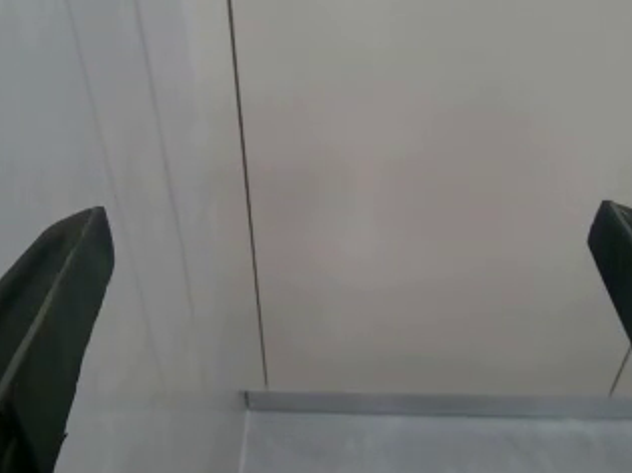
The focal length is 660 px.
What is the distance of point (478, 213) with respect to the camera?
1.854 ft

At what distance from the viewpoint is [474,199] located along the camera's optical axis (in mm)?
556

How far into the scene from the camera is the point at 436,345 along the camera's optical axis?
27.14 inches

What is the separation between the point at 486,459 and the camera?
78.4 centimetres

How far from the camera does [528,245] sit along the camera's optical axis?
580 millimetres

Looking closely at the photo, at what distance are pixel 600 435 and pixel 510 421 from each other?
0.11 m

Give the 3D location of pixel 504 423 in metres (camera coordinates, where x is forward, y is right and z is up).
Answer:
(0.820, 0.235, -0.235)

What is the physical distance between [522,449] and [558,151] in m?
0.43

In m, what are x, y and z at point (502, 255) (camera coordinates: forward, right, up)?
(0.593, 0.167, -0.018)

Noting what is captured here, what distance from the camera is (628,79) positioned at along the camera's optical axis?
1.533ft

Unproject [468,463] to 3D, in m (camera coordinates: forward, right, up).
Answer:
(0.782, 0.182, -0.273)

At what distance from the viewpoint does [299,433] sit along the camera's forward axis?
2.636 ft

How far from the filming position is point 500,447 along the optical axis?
79.7 centimetres

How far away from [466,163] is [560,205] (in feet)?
0.29

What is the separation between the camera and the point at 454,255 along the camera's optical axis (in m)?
0.60
